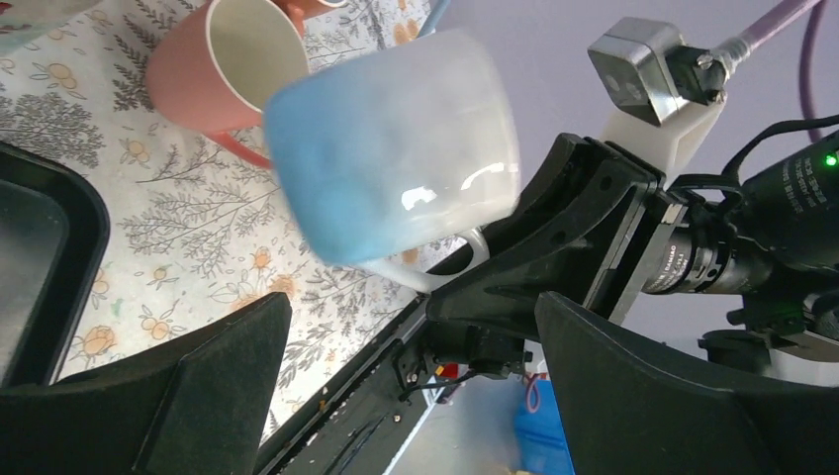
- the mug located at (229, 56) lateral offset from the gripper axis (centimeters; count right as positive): -15
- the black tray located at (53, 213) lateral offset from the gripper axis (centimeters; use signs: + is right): -23
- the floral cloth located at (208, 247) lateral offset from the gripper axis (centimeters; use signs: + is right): -17
